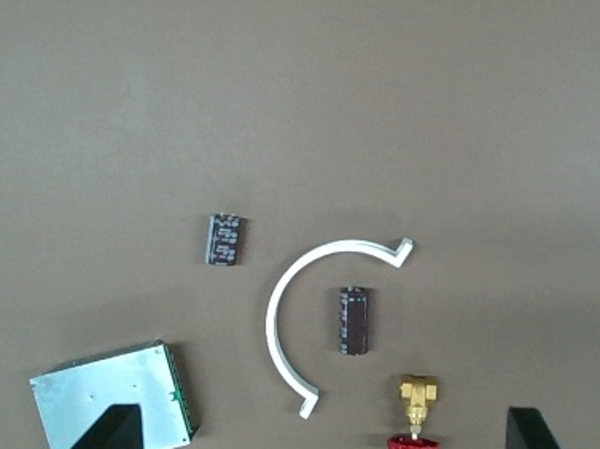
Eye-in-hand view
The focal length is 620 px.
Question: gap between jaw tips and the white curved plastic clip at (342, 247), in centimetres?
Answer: 42.5 centimetres

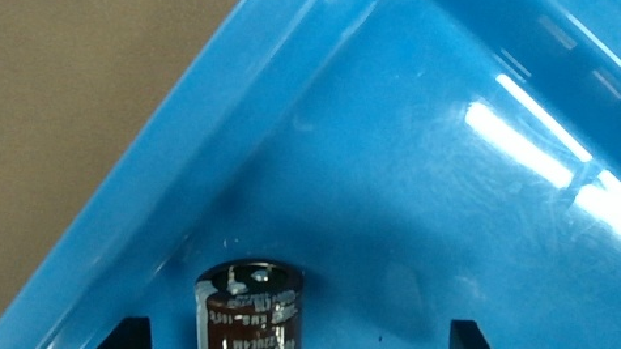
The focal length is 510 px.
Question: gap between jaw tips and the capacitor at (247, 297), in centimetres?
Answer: 4.2 centimetres

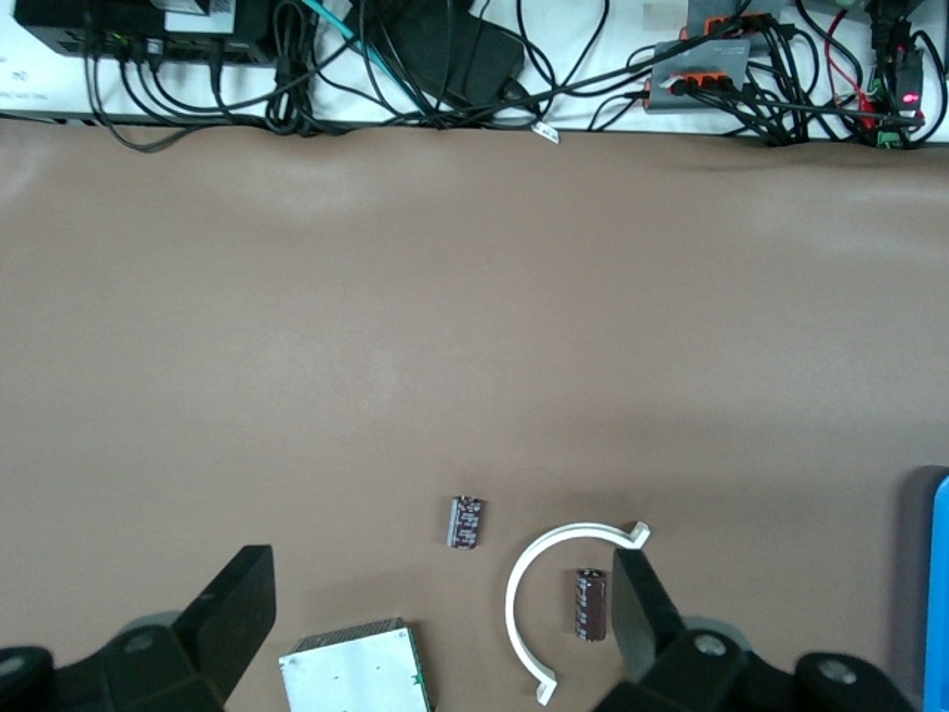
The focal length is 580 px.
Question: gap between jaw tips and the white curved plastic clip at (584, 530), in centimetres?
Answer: 42.6 centimetres

